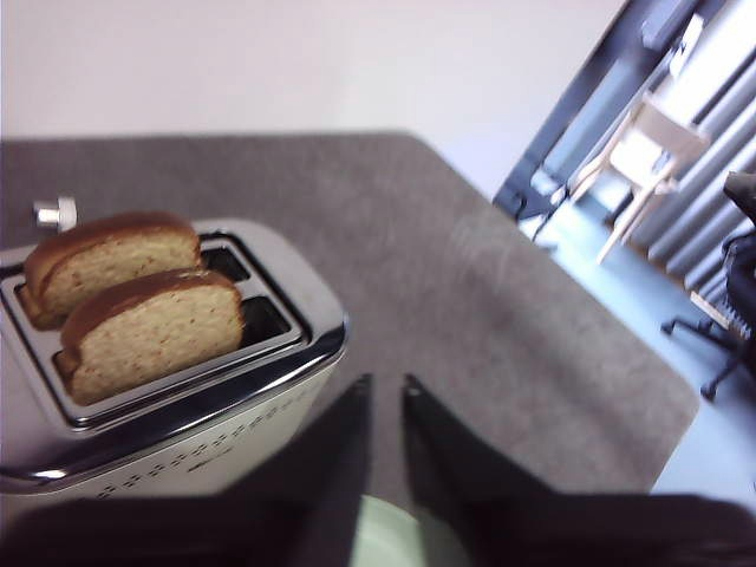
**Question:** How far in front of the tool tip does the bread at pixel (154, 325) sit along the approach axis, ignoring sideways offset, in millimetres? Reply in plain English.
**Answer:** I'd say 168 mm.

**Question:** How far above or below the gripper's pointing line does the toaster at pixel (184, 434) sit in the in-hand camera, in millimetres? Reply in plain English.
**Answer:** That's 114 mm down, gripper frame.

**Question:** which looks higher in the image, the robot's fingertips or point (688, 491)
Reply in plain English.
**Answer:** In the image, the robot's fingertips appear higher than point (688, 491).

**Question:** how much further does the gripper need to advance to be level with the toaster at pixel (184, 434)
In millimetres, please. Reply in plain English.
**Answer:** About 150 mm along the axis.

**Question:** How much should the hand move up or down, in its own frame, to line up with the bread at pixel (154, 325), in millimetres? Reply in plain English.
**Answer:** The gripper should go 56 mm down.

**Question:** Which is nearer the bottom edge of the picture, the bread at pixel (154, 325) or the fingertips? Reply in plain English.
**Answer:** The fingertips are closer to the bottom edge than the bread at pixel (154, 325).

